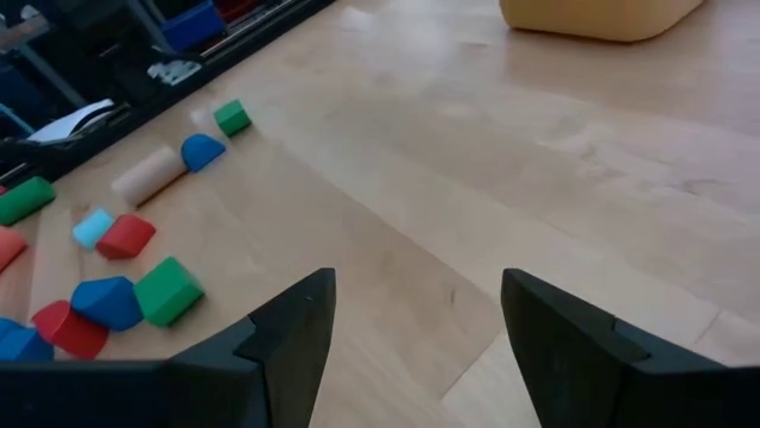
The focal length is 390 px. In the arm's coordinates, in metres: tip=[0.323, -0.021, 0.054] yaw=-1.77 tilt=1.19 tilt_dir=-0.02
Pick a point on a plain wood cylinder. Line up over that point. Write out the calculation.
Plain wood cylinder: at (157, 171)
Going straight down, the gripper lands at: (478, 371)
Error right in the picture ≈ -0.252 m
Error up in the picture ≈ 0.216 m
Picture right, in the arm's axes = (cos(yaw), sin(yaw)) = (cos(-1.77), sin(-1.77)) = (-0.198, -0.980)
Picture up, in the arm's axes = (-sin(yaw), cos(yaw)) = (0.980, -0.198)
Move = error right × picture right + error up × picture up = -0.252 × (-0.198, -0.980) + 0.216 × (0.980, -0.198) = (0.262, 0.204) m
New position = tip + move = (0.323, -0.021) + (0.262, 0.204) = (0.585, 0.183) m
Length of the move = √(0.262² + 0.204²) = 0.332 m
Lined up to begin with (within 0.02 m)? 0.332 ≥ 0.02, so no
